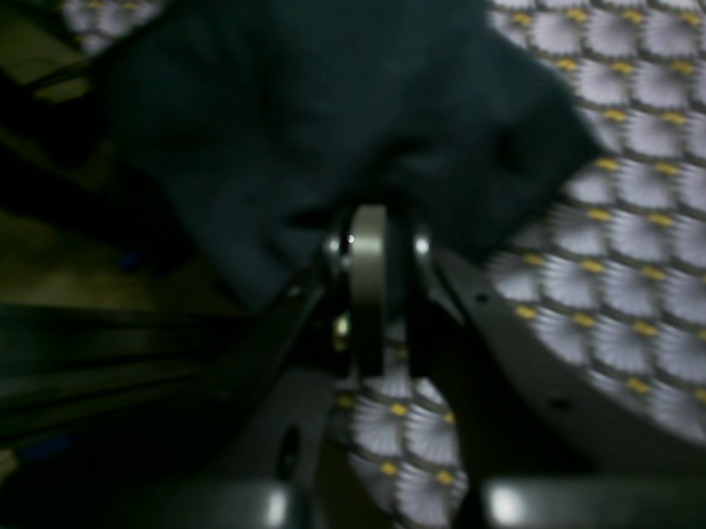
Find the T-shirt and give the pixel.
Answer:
(331, 111)

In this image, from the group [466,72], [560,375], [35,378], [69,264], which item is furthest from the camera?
[69,264]

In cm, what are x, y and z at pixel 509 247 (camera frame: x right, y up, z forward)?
(8.0, 0.9, 20.0)

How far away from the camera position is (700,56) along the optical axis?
19.0cm

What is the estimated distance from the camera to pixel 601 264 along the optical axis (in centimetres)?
18.8

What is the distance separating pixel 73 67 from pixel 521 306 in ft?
4.382

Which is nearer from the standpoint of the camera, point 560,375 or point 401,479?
point 560,375

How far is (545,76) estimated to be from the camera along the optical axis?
166mm

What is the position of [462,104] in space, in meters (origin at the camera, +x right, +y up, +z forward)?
(0.047, 0.067, 0.166)

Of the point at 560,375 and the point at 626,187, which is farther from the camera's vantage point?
the point at 626,187

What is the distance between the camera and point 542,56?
210mm

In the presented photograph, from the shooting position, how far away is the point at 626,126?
0.638 feet

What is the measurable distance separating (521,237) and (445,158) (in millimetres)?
64

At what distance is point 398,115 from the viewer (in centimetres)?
17.0

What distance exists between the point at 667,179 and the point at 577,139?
0.199 ft

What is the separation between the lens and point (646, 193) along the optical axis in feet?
0.616

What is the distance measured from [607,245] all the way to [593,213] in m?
0.017

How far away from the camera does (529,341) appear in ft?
0.220
